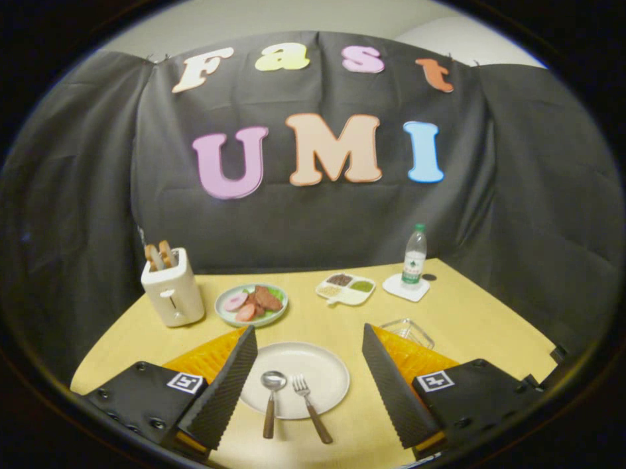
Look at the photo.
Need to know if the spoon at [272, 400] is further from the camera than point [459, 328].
No.
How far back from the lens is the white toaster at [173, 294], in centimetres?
41.9
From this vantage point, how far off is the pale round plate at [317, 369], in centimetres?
32.7
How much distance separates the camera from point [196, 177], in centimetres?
72.8
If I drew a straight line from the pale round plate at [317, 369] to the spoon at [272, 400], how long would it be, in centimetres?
11.5
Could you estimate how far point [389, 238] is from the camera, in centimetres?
86.4
